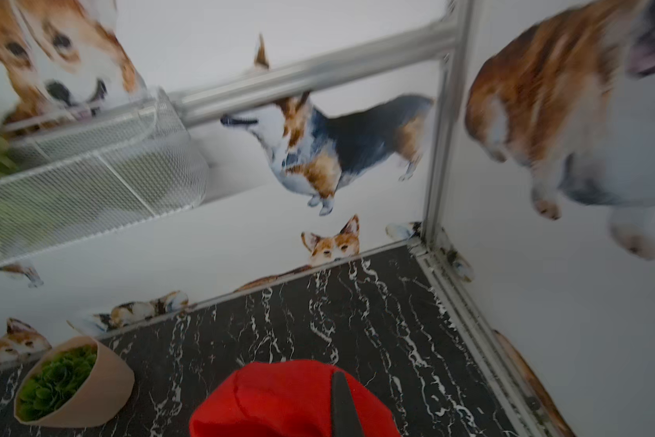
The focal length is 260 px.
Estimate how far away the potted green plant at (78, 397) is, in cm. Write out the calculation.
Physical size: about 16.4 cm
Opposite edges: (39, 360), (104, 422)
Apparent size = sqrt((104 - 39)^2 + (422 - 360)^2) = 90 px
Depth = focal length * physical size / apparent size = 260 * 16.4 / 90 = 47.4 cm
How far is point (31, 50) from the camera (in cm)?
31.2
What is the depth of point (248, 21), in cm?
33.5
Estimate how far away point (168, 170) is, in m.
0.343
